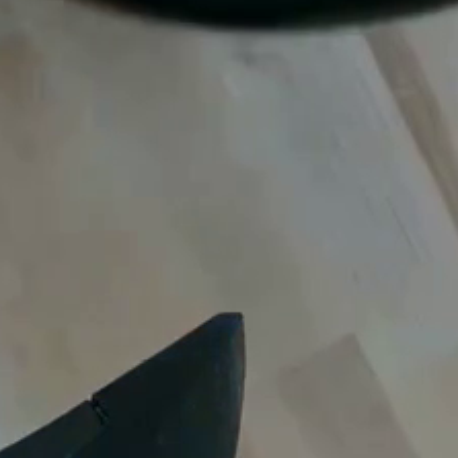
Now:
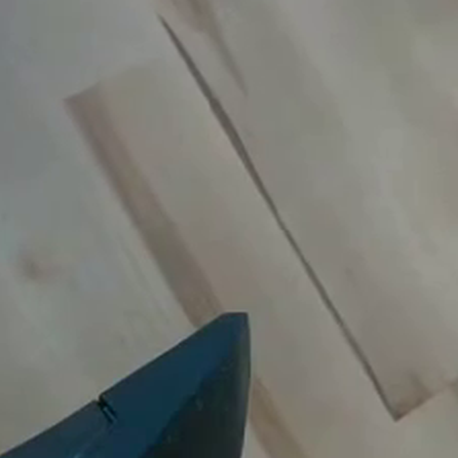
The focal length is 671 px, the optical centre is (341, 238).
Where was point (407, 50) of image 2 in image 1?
out of view
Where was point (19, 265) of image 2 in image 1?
[235, 49]
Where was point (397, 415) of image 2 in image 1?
out of view
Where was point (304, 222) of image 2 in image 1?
out of view
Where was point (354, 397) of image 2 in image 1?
out of view
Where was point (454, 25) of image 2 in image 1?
out of view
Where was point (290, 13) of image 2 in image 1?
out of view
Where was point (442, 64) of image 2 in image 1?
out of view
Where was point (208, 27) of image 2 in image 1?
out of view
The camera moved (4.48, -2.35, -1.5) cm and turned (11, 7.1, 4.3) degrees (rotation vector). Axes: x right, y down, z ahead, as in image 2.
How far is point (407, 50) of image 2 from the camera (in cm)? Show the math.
In image 1: out of view, so can't triangulate
Estimated depth ≈ 26.5 cm
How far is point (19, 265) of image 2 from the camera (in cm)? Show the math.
In image 1: (235, 49)
Lens distortion: small
With the camera's turn undone = (235, 49) rotated by (-11, -7.1, -4.3) degrees = (143, 191)
Disparity in x = 143 − 19 = 124 px
Pixels from centre = 143 − 341 = -198 px
Depth = (focal length × move right − pixels from centre × move ahead) ÷ disparity = (671 × 4.48 − (-198) × (-1.5)) ÷ 124 = (3006.08 − 297) ÷ 124 = 2709.08 ÷ 124 = 21.8 cm
